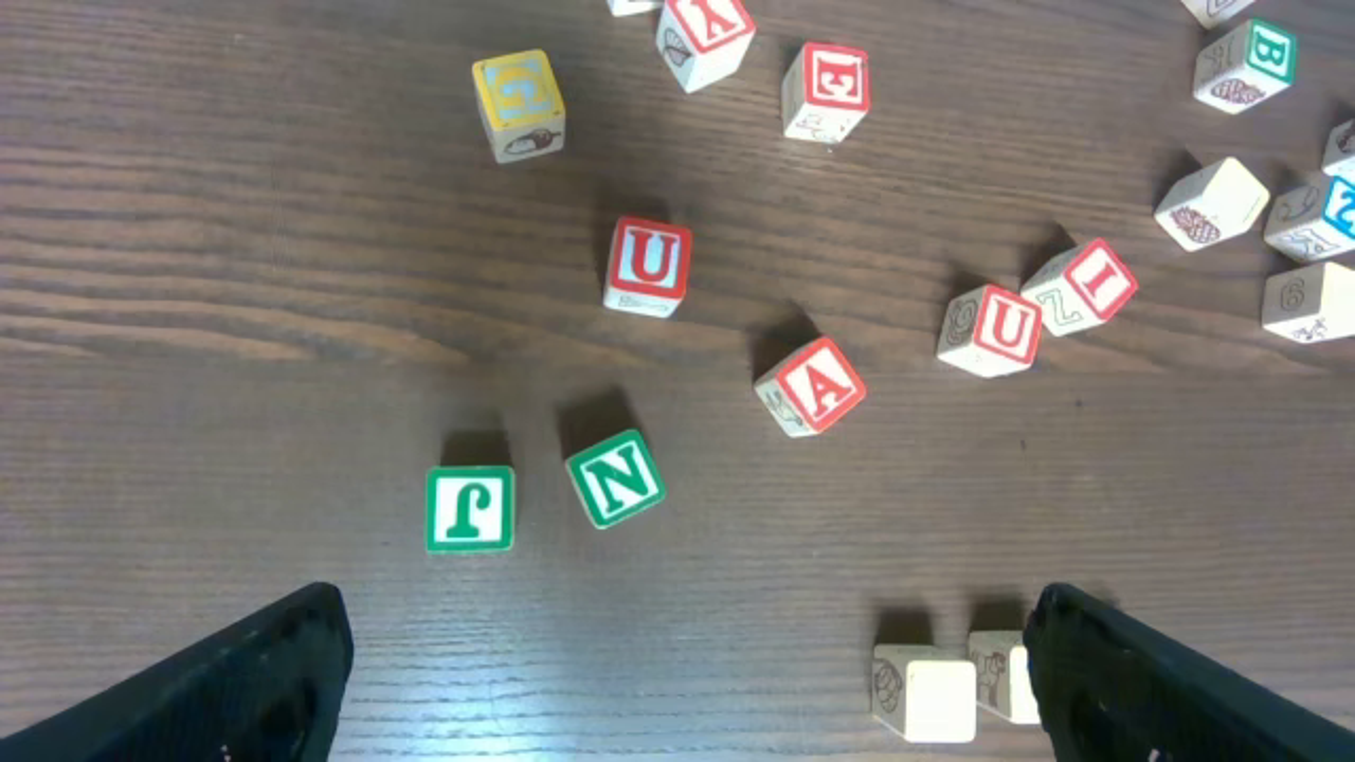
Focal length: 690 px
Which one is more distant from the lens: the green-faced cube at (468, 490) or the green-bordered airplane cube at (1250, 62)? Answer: Of the two, the green-faced cube at (468, 490) and the green-bordered airplane cube at (1250, 62), the farther is the green-bordered airplane cube.
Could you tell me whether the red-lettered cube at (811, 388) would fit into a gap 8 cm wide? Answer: yes
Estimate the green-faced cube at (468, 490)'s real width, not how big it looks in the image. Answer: The span of the green-faced cube at (468, 490) from edge to edge is 3.1 cm.
